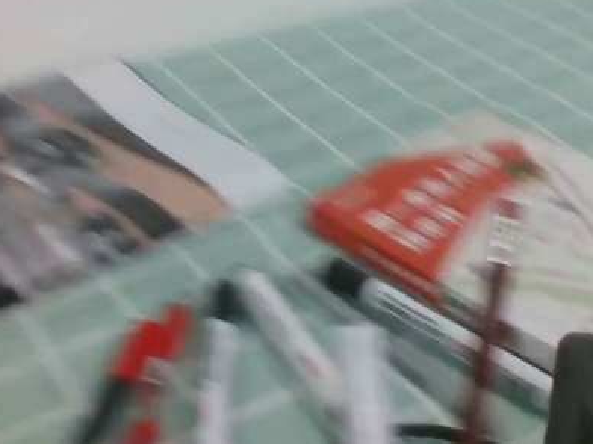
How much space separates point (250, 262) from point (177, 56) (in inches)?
10.80

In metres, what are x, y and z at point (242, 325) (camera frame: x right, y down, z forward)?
(-0.028, 0.055, 0.481)

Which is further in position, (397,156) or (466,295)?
(397,156)

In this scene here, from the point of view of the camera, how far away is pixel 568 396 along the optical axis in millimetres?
105

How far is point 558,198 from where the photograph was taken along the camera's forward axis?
562mm

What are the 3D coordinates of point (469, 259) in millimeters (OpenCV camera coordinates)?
(96, 21, 511)

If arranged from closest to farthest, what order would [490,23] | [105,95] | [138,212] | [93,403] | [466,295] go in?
[93,403] → [466,295] → [138,212] → [105,95] → [490,23]

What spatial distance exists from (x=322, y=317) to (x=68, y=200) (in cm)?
17.5

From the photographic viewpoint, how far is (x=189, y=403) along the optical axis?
0.44 meters

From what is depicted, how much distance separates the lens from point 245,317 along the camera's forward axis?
486 mm

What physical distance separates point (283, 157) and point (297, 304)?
15.3 centimetres

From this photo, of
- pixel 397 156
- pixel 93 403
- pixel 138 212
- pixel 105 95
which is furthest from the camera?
pixel 105 95

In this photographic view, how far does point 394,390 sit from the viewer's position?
45.1cm

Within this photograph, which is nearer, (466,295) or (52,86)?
(466,295)

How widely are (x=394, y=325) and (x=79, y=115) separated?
28.4 centimetres

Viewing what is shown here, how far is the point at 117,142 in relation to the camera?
60.7 cm

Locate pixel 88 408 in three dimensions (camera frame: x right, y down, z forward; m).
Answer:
(-0.097, 0.087, 0.428)

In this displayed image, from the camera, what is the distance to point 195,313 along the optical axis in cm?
48.7

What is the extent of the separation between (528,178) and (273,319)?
20.8 cm

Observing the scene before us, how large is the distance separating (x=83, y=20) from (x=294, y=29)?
19.3 cm

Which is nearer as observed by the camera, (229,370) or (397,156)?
(229,370)

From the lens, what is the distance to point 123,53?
0.72 metres

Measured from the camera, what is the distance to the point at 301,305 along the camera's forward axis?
0.49m
